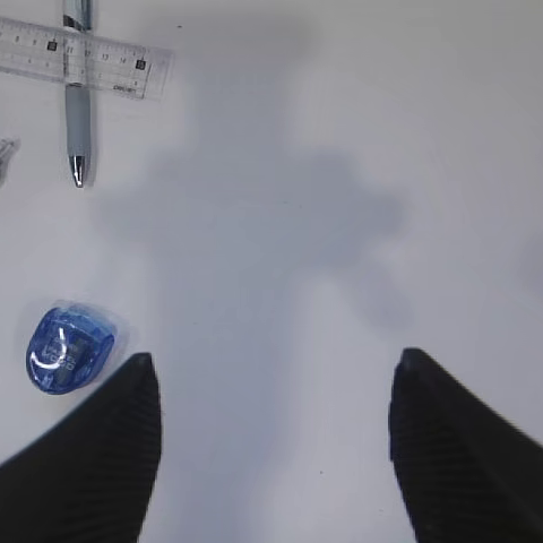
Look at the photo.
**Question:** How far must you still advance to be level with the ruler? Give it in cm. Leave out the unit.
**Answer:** 23.4

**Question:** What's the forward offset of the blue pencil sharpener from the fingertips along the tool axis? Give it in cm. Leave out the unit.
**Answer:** 14.1

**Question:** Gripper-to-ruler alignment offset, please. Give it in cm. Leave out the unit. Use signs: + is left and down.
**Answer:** 14.1, -4.8

